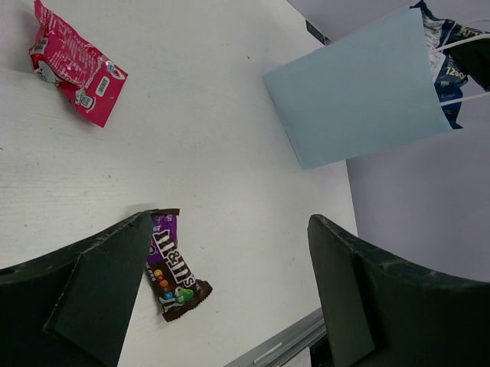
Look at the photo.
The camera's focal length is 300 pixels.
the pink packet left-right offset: 0.15 m left
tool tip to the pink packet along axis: 0.18 m
